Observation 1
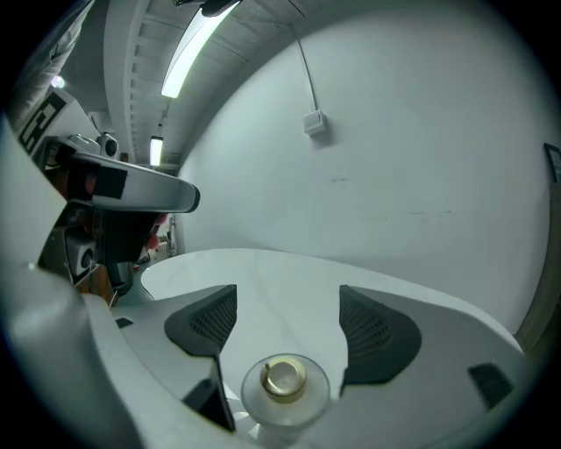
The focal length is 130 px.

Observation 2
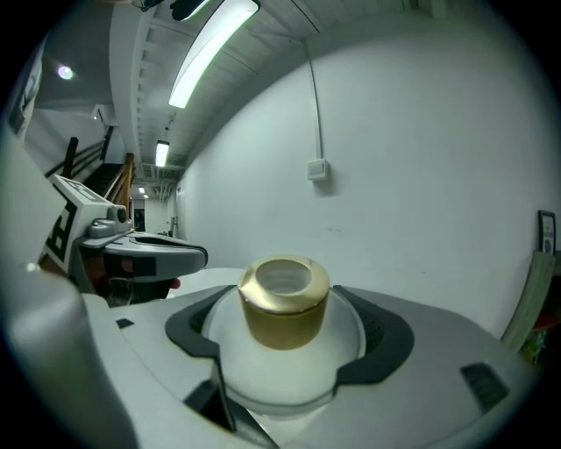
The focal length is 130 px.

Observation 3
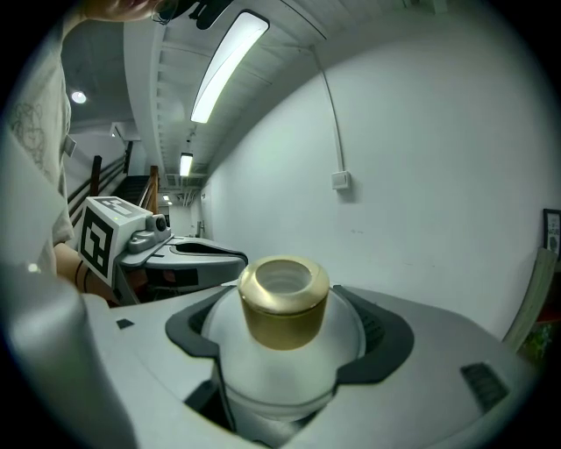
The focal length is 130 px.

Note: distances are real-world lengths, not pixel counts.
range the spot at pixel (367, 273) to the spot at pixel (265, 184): 1041 mm
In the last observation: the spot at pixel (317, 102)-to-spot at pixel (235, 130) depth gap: 969 mm
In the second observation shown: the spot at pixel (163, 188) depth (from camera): 3657 mm
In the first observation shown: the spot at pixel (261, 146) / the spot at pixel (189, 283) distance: 772 mm
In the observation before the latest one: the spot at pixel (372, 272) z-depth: 455 mm
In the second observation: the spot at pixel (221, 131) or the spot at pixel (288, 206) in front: the spot at pixel (288, 206)
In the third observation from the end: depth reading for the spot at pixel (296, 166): 588 mm
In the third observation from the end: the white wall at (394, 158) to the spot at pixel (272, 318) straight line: 578 mm
